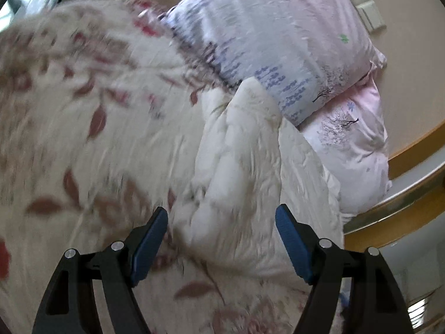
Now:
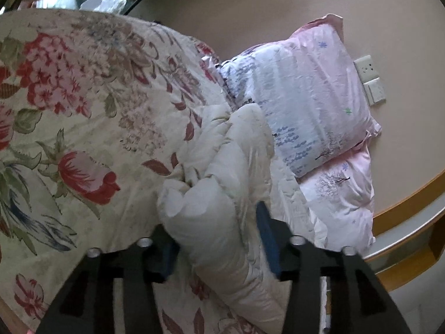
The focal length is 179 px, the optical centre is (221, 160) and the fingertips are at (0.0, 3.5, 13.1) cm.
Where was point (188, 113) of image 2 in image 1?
[96, 94]
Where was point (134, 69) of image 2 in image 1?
[16, 79]
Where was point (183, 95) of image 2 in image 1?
[94, 72]
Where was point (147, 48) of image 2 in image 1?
[38, 41]
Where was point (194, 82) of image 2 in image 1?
[118, 46]
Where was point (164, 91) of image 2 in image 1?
[58, 82]
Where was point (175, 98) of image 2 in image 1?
[77, 83]
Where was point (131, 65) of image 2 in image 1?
[12, 77]
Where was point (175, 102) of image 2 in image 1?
[74, 88]
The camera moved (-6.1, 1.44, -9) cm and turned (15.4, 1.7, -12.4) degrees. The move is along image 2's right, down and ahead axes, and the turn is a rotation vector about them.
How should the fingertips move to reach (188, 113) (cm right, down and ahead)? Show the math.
In image 1: (96, 94)
Lens distortion: too large to triangulate
Depth ~ 22.7 cm
Right of the camera ~ -4.3 cm
Down from the camera ~ -6.2 cm
Offset = (right, down, depth) - fingertips = (-4.3, -6.2, 22.7) - (0.0, 3.5, 13.1) = (-4.3, -9.7, 9.6) cm
Would closing now pinch that exact spot? no
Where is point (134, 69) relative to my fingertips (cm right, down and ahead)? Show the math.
In image 1: (16, 79)
Lens distortion: too large to triangulate
Depth ~ 15.8 cm
Right of the camera ~ -9.3 cm
Down from the camera ~ -9.7 cm
Offset = (right, down, depth) - fingertips = (-9.3, -9.7, 15.8) - (0.0, 3.5, 13.1) = (-9.3, -13.2, 2.7) cm
Would closing now pinch that exact spot? no
